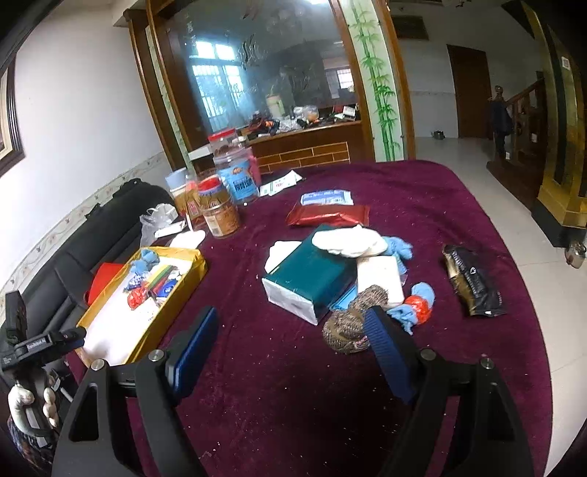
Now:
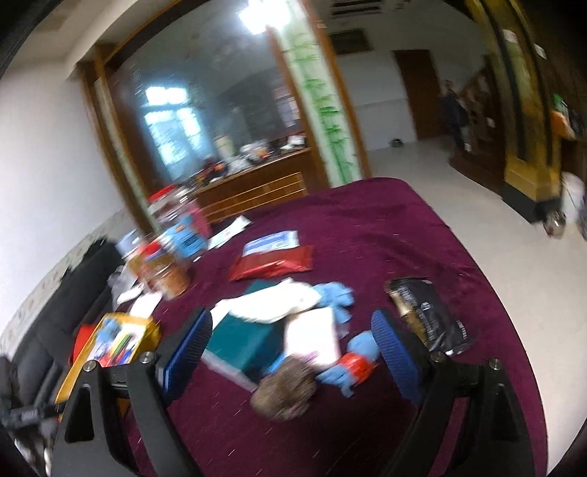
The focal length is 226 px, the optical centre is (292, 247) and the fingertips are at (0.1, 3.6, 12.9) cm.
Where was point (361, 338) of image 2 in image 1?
[421, 286]
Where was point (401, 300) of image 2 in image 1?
[452, 263]
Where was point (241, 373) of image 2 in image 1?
[310, 306]
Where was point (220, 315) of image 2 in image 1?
[285, 250]
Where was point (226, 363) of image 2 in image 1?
[295, 295]
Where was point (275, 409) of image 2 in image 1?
[345, 341]
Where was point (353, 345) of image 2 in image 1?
[415, 290]
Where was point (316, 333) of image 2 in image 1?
[384, 275]
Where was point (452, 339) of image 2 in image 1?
[492, 301]
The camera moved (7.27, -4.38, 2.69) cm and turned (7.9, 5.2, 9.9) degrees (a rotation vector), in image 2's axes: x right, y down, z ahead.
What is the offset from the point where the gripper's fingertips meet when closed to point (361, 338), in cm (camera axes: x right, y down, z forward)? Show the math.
In image 1: (421, 286)
Lens distortion: too large to triangulate
Estimated depth ≈ 23.0 cm
Right of the camera ≈ 7.6 cm
Down from the camera ≈ 10.2 cm
Offset = (right, down, depth) - fingertips = (7.6, 10.2, 23.0) - (0.1, 3.6, 12.9) = (7.5, 6.6, 10.1) cm
Would the fingertips close on that exact spot? no
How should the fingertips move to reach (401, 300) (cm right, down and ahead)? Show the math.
In image 1: (452, 263)
Lens distortion: too large to triangulate
Estimated depth ≈ 25.7 cm
Right of the camera ≈ 13.8 cm
Down from the camera ≈ 6.7 cm
Offset = (right, down, depth) - fingertips = (13.8, 6.7, 25.7) - (0.1, 3.6, 12.9) = (13.7, 3.1, 12.8) cm
Would the fingertips close on that exact spot? no
